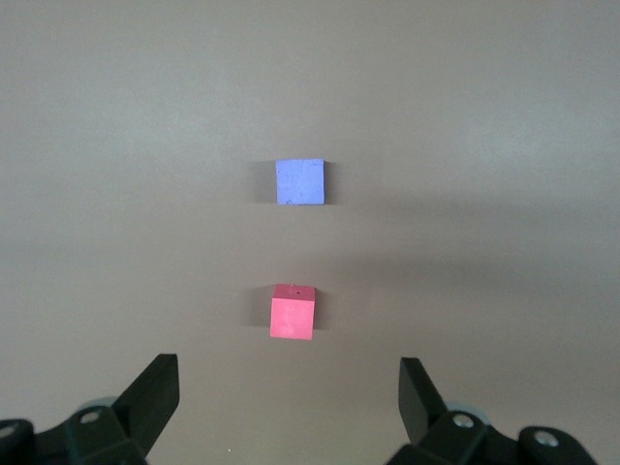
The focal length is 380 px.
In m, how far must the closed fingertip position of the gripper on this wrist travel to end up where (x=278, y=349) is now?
0.456

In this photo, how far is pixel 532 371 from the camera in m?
0.613

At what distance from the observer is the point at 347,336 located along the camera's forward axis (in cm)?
59.8

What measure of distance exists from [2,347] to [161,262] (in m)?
0.300

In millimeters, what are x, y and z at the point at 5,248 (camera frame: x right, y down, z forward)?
(-467, 18, 565)

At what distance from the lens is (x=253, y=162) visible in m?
0.545

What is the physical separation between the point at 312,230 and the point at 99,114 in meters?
0.346

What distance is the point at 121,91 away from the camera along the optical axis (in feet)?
1.719

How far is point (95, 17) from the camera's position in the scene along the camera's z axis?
50.5 cm

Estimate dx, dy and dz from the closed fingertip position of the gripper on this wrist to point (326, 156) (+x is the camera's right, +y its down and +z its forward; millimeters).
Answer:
(30, -178, 380)

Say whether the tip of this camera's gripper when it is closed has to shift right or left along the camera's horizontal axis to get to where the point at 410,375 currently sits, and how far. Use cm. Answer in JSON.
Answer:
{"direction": "right", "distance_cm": 4.5}

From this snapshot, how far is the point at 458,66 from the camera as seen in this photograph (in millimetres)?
522

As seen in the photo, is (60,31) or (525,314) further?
(525,314)

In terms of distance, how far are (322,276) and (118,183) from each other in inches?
13.06

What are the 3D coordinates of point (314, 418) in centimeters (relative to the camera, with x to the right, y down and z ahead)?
(0.2, 30.6, 62.7)

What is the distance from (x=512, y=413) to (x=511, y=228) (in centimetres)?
31.8

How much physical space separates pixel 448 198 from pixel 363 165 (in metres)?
0.136

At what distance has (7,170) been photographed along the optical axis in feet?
1.781

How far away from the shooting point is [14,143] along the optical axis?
21.08 inches

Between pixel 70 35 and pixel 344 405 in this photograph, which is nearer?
pixel 70 35

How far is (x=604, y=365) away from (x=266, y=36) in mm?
736

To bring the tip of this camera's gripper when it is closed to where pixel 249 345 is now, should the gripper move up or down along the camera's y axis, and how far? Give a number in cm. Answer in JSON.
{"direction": "down", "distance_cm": 11.2}

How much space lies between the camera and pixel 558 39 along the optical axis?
51.7 cm

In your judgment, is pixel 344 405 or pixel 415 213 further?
pixel 344 405

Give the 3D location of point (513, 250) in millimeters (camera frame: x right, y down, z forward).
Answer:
(309, 21, 574)
